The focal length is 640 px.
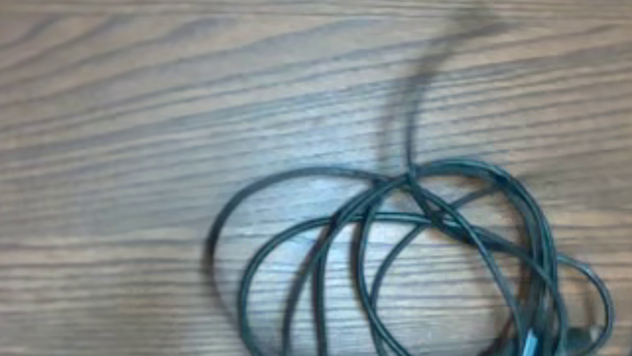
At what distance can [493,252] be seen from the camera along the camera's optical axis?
371mm

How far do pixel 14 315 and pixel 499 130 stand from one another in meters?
0.284

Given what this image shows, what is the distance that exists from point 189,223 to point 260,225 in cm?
3.8

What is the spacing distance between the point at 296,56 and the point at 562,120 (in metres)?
0.170

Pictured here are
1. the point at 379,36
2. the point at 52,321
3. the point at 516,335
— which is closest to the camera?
the point at 52,321

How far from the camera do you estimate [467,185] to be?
1.230 feet

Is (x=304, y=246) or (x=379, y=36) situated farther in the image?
(x=379, y=36)

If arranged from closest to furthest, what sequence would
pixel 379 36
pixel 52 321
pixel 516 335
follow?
pixel 52 321 < pixel 516 335 < pixel 379 36

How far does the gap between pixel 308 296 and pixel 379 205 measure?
6.4 cm

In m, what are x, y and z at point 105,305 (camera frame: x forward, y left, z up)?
(0.337, 0.107, -0.066)

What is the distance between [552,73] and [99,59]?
26.8cm

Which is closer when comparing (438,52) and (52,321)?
(52,321)

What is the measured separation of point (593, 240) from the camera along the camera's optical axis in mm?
380

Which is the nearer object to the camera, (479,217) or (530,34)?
(479,217)

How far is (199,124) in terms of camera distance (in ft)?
1.179

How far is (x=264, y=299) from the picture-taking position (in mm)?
348

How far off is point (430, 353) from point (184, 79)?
0.675 ft

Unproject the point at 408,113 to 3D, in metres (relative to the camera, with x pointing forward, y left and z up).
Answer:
(0.377, -0.055, 0.038)

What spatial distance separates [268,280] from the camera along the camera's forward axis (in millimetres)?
350

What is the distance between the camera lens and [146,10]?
0.366 m

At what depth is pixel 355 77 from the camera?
0.376m

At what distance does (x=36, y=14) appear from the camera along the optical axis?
1.172 ft

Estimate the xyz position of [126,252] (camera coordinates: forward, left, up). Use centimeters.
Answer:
(34.3, 9.8, -3.9)
